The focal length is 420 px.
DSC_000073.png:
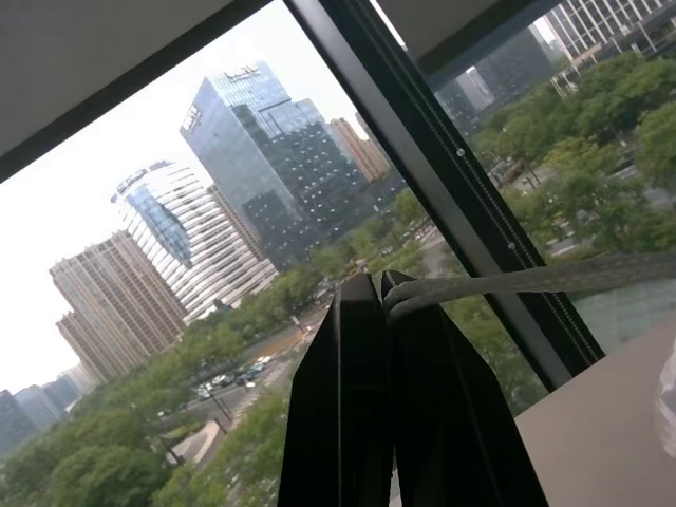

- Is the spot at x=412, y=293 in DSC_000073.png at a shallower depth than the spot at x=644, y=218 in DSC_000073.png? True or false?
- True
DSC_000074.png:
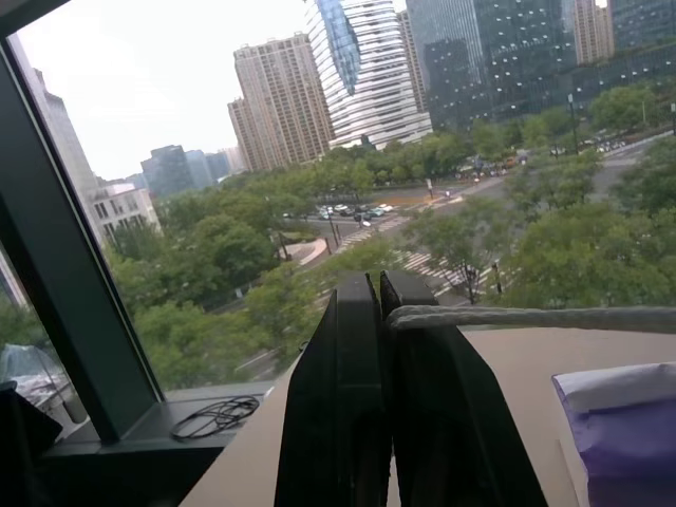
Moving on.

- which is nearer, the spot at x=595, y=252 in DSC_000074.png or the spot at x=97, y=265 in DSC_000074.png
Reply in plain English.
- Of the spot at x=595, y=252 in DSC_000074.png and the spot at x=97, y=265 in DSC_000074.png, the camera is closer to the spot at x=595, y=252 in DSC_000074.png.
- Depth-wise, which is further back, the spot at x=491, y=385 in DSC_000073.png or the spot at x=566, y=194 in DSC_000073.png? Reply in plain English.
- Out of the spot at x=491, y=385 in DSC_000073.png and the spot at x=566, y=194 in DSC_000073.png, the one further from the camera is the spot at x=566, y=194 in DSC_000073.png.
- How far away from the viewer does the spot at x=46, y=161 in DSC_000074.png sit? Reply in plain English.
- By my estimate, the spot at x=46, y=161 in DSC_000074.png is 1.147 m from the camera.
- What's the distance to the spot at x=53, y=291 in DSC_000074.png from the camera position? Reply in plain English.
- The z-distance from the camera to the spot at x=53, y=291 in DSC_000074.png is 1.113 m.
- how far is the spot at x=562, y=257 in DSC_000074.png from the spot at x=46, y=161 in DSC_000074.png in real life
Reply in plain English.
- A string stretched from the spot at x=46, y=161 in DSC_000074.png to the spot at x=562, y=257 in DSC_000074.png would measure 1.332 m.
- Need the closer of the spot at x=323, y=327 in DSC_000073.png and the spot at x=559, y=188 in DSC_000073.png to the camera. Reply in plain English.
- Measured from the camera, the closer of the spot at x=323, y=327 in DSC_000073.png and the spot at x=559, y=188 in DSC_000073.png is the spot at x=323, y=327 in DSC_000073.png.
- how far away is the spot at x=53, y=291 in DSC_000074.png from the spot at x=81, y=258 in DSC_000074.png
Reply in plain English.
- The spot at x=81, y=258 in DSC_000074.png and the spot at x=53, y=291 in DSC_000074.png are 0.124 m apart.
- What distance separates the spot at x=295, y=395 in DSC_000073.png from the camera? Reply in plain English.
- In camera coordinates, the spot at x=295, y=395 in DSC_000073.png has a depth of 0.065 m.
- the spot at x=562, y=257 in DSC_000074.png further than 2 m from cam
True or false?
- False
